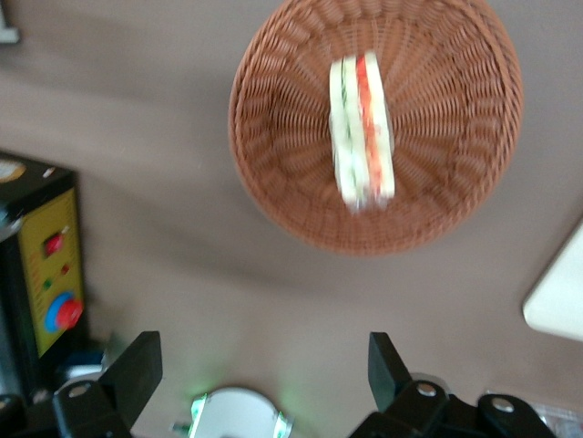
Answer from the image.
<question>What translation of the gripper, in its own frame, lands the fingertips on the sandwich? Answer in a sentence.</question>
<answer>The TCP reaches the sandwich after a tool-frame translation of 7.5 cm right, 11.0 cm up and 18.4 cm forward.</answer>
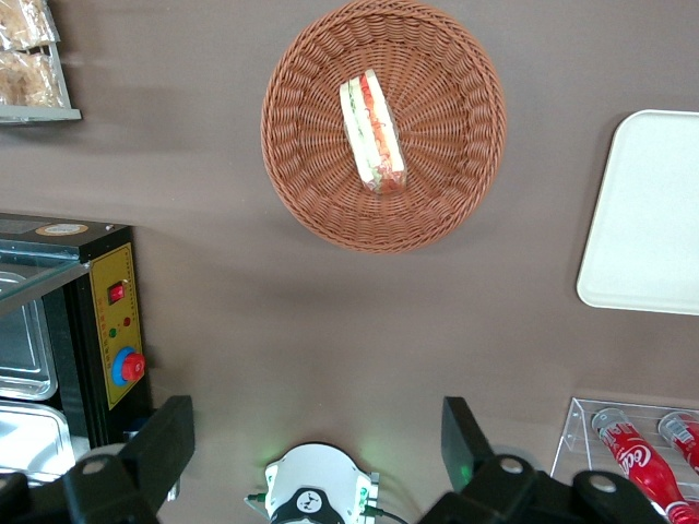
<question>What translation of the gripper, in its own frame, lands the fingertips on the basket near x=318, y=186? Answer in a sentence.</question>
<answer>The TCP reaches the basket after a tool-frame translation of 3.2 cm left, 9.3 cm up and 43.2 cm forward.</answer>
